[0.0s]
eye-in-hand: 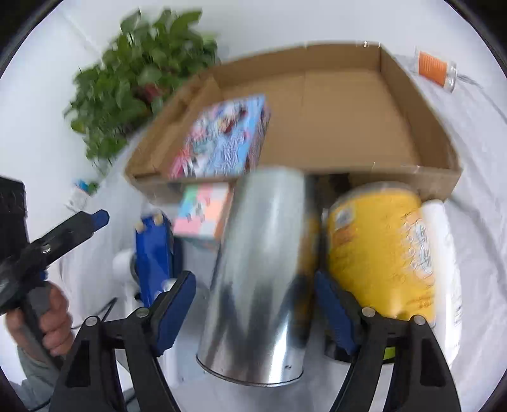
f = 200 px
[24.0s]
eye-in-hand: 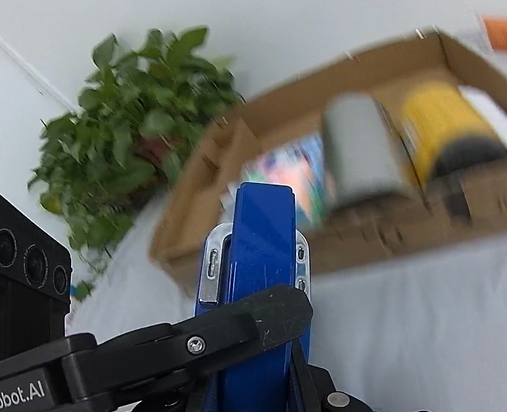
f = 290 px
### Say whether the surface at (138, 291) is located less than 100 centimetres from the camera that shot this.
yes

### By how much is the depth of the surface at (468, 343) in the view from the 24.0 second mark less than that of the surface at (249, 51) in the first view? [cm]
29.4 centimetres

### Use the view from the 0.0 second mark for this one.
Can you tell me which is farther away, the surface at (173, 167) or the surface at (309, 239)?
the surface at (173, 167)

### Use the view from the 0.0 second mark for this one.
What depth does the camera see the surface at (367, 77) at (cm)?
28.6 centimetres

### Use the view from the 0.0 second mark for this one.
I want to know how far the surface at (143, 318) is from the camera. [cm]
6.6 centimetres

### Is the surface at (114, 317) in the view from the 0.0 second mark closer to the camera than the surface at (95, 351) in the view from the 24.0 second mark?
no

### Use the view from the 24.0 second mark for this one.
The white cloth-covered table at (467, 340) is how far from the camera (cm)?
14.7 centimetres

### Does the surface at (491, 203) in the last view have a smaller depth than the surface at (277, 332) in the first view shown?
no

